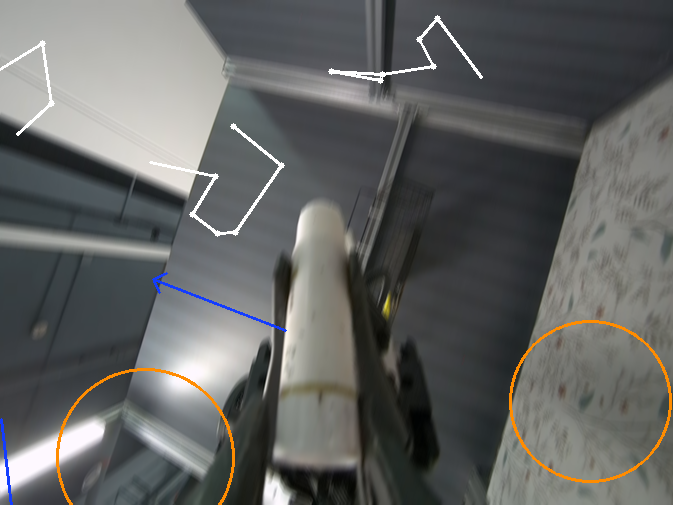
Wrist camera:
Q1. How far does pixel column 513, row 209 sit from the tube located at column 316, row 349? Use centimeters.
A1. around 75.7 cm

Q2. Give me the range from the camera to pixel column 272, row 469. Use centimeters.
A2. around 19.5 cm

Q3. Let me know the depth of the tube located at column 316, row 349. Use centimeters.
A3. around 8.5 cm

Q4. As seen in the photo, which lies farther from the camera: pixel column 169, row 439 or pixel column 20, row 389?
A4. pixel column 20, row 389

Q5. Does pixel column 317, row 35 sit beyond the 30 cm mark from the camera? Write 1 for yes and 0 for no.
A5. 1

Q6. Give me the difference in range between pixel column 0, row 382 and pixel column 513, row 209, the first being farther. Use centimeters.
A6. around 126.5 cm

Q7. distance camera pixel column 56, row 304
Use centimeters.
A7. around 218.1 cm

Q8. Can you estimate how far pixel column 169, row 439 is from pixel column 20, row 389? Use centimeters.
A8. around 255.7 cm

